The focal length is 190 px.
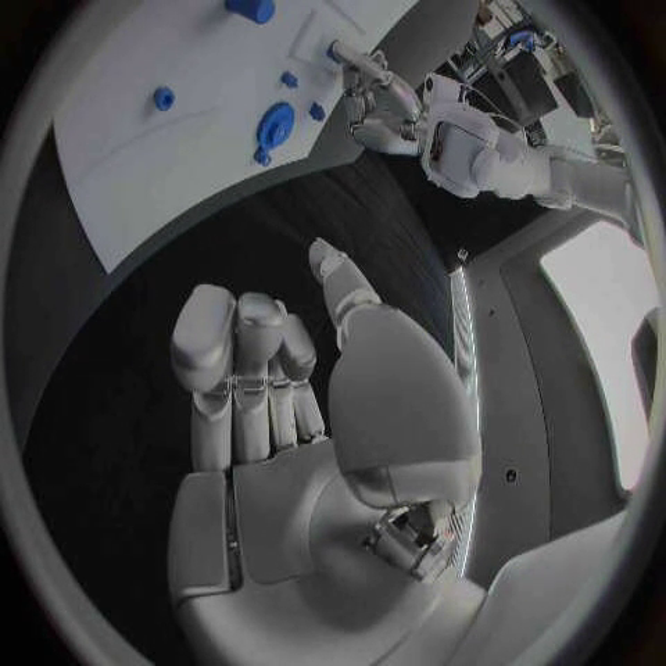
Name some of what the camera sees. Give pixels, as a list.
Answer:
- board [165, 168]

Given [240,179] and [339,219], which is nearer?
[240,179]

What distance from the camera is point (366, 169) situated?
160.6 centimetres

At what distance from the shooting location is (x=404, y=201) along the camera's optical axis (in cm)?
201.3

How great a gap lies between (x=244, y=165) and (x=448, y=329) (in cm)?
216.5

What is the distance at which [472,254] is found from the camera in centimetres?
219.4

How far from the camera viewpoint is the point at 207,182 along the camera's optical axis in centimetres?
17.8

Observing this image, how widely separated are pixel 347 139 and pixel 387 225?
4.098 ft

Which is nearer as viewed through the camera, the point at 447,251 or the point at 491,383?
the point at 491,383

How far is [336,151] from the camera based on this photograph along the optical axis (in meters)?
0.438

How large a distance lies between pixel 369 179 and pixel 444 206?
128.1 centimetres

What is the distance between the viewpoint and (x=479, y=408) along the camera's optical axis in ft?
3.734

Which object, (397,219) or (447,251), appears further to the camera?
(447,251)

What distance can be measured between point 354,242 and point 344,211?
0.204 meters

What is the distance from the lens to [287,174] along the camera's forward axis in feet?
1.132

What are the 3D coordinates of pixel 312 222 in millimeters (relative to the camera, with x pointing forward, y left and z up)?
(980, 83, 495)

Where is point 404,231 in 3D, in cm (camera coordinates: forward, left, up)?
(171.8, -78.8, 83.6)

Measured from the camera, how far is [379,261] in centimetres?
127.5
